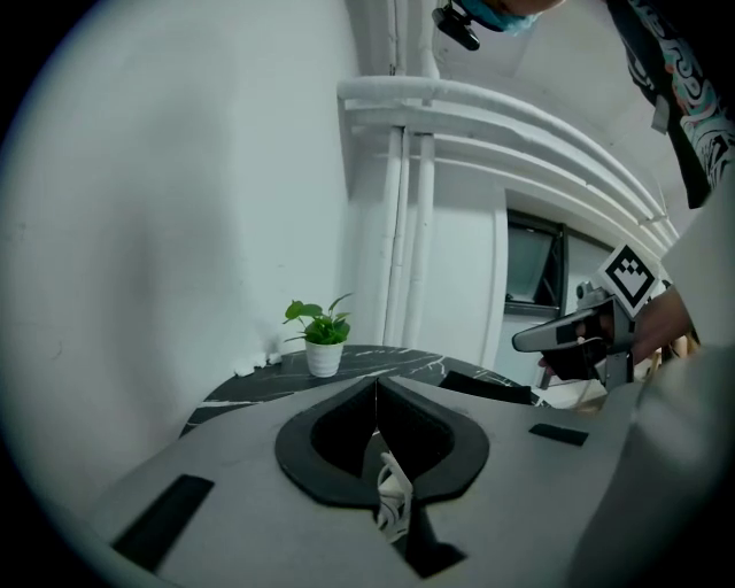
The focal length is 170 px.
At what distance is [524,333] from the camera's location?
0.184 meters

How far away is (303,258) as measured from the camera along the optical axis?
645 millimetres

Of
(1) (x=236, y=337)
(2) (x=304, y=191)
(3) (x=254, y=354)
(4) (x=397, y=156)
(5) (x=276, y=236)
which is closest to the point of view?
(1) (x=236, y=337)

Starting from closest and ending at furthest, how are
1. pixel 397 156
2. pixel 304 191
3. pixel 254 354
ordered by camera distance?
1. pixel 254 354
2. pixel 304 191
3. pixel 397 156

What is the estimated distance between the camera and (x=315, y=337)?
0.406 m

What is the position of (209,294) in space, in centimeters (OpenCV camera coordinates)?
(-32.3, 0.1, 27.5)

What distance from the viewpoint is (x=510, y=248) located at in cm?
126.8

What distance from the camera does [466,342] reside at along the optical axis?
1041 mm

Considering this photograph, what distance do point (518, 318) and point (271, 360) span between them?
177.3 cm

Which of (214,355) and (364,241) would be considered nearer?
(214,355)

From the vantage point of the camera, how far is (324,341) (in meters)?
0.409

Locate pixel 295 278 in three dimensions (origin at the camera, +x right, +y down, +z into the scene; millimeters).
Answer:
(-276, -57, 608)

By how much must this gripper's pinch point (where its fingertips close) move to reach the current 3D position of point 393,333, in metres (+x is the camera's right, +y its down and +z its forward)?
(0.111, 0.158, 0.794)

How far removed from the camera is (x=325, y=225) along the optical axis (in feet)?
2.631

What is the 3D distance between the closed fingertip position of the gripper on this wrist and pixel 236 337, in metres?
0.416

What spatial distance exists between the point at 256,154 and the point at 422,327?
3.620 feet

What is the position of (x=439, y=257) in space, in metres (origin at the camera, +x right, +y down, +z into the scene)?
(0.426, -0.226, 1.032)

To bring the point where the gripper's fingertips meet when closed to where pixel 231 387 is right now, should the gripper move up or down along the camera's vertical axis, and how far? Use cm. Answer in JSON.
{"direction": "down", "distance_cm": 15.5}

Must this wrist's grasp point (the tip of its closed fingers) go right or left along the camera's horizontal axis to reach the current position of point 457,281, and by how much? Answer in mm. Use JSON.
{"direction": "right", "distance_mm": 539}

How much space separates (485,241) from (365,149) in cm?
107.6

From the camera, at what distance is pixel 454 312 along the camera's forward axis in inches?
40.88

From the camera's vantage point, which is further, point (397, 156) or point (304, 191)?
point (397, 156)

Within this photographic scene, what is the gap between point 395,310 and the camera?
89.6 centimetres

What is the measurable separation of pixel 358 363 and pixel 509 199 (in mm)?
1595

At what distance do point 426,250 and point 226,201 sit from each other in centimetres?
83.6

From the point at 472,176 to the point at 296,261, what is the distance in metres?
1.282

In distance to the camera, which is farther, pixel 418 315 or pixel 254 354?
pixel 418 315
